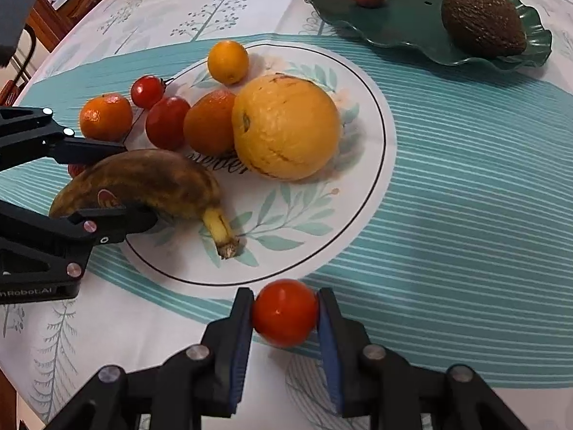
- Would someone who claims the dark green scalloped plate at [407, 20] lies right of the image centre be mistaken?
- No.
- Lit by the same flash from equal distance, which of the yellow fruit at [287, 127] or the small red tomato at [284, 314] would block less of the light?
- The small red tomato.
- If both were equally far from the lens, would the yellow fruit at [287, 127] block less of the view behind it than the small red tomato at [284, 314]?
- No.
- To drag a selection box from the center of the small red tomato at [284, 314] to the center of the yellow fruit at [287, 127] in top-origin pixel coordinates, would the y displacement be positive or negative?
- Negative.
